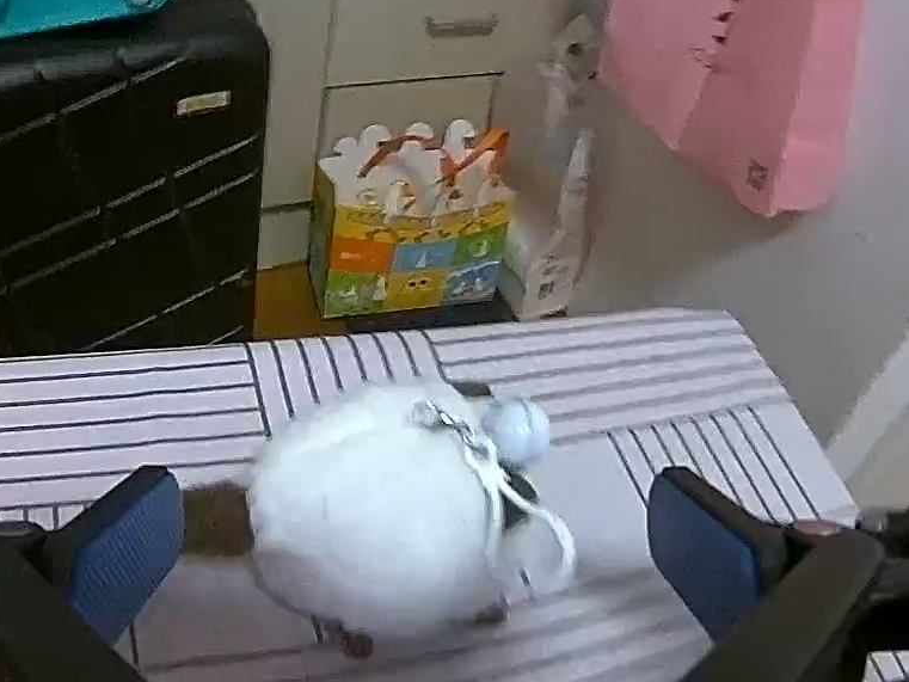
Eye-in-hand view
Sliding the camera sideways to centre the pink bag seen at (731, 34), which way should it move, right or left?
Right

In a per-half count of items, which half's total, left or right, does the pink bag seen at (731, 34) not add to?
Left

If this photo were rotated 90 degrees counterclockwise, would the black suitcase seen at (87, 169) end up nearer the top or bottom?
Bottom

